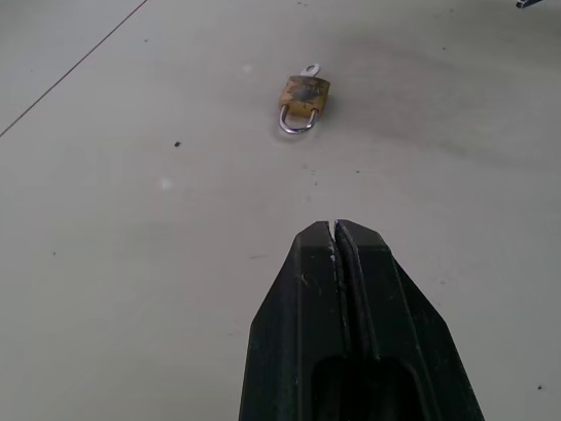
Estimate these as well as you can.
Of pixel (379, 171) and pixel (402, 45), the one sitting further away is pixel (402, 45).
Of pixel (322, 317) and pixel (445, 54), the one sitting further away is pixel (445, 54).
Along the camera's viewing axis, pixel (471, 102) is 9 inches out.
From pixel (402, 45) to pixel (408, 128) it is 3 inches.
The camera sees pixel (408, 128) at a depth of 9 inches.
